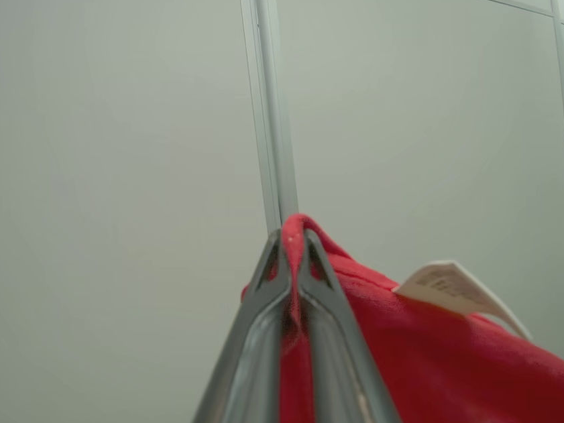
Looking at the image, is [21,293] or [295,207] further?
[295,207]

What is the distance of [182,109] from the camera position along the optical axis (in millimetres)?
563

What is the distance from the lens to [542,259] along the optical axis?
36.83 inches

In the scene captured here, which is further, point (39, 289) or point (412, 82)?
point (412, 82)

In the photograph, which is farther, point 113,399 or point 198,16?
point 198,16

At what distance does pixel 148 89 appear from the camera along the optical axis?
1.775 ft

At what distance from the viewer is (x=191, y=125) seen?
569mm

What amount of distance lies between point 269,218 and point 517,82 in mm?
861

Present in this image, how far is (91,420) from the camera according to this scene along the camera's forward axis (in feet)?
1.62

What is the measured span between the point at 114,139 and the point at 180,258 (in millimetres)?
214

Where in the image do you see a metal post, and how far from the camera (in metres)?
(273, 94), 0.624 metres

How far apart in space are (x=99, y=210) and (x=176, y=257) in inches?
5.38

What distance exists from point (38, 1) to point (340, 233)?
0.62 meters

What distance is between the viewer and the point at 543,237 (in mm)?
941

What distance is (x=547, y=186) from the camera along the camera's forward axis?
3.132ft

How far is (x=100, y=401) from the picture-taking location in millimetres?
500

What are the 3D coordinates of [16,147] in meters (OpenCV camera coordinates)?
(-0.371, -0.090, 0.470)

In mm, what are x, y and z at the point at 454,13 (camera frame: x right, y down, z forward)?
(447, -516, 818)

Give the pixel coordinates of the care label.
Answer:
(454,288)
